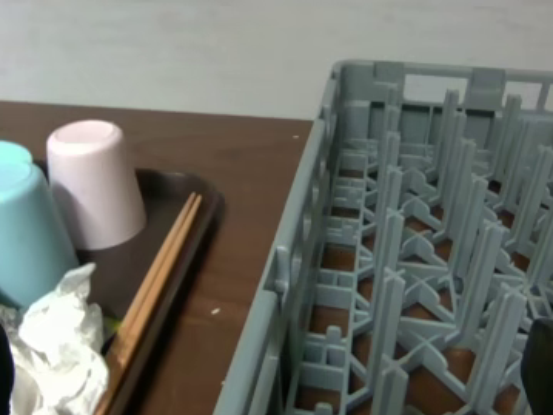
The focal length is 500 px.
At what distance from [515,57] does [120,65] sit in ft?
1.526

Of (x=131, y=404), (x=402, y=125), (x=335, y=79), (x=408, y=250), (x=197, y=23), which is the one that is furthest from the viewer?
(x=197, y=23)

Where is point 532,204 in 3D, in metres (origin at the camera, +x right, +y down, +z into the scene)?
(0.195, -0.003, 0.382)

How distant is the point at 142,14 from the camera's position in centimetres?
57.8

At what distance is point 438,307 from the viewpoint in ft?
1.060

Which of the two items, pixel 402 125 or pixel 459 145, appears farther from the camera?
pixel 402 125

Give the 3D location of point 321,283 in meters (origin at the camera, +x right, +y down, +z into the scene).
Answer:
(0.031, 0.051, 0.347)

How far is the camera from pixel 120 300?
1.124 ft

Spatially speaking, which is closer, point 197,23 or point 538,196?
point 538,196

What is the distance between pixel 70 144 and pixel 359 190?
0.242 metres

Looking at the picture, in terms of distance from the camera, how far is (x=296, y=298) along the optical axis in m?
0.257

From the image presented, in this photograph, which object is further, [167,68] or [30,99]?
[30,99]

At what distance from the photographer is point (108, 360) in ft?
0.966

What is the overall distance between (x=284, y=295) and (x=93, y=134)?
225 mm

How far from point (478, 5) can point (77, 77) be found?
0.488m

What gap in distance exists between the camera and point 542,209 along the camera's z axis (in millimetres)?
410

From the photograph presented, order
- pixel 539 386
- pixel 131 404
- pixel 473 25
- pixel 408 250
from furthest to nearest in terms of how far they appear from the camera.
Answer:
pixel 473 25 → pixel 408 250 → pixel 131 404 → pixel 539 386

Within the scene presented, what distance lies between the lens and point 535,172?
37.6 cm

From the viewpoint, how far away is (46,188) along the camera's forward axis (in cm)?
32.2

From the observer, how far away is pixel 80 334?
0.913 feet

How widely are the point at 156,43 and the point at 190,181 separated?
22.8 cm

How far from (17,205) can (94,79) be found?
14.82 inches

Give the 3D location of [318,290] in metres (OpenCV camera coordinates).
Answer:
(0.028, 0.055, 0.336)
